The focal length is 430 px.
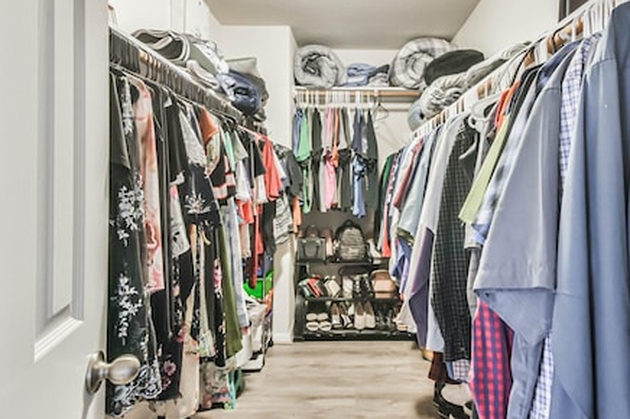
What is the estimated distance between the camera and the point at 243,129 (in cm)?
229

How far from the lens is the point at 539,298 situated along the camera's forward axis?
26.8 inches

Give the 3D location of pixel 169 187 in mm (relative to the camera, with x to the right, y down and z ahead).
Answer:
(-423, -70, 1304)

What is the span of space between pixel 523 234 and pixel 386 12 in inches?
102

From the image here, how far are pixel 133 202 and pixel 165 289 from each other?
0.97ft

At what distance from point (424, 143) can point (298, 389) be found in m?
1.65

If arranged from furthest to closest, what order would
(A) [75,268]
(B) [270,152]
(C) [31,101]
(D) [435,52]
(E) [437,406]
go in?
(D) [435,52], (B) [270,152], (E) [437,406], (A) [75,268], (C) [31,101]

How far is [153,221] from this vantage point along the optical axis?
1.18 m

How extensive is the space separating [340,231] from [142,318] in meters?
2.62

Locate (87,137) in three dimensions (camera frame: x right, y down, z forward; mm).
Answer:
(-334, -108, 661)

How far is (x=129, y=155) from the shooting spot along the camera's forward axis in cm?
105

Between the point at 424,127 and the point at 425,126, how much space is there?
3 centimetres

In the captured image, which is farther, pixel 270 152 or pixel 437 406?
pixel 270 152

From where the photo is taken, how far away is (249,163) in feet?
7.55

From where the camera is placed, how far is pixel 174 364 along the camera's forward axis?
1.34 meters

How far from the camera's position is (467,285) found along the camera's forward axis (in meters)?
1.07

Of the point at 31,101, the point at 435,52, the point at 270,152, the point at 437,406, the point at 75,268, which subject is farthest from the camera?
the point at 435,52

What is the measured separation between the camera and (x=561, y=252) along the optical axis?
0.64 meters

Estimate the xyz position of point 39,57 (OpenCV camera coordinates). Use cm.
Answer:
(-33, -18, 54)

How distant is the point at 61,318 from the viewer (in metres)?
0.62

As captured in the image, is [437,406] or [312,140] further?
[312,140]

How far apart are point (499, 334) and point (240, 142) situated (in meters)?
1.60

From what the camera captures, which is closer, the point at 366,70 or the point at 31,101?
the point at 31,101
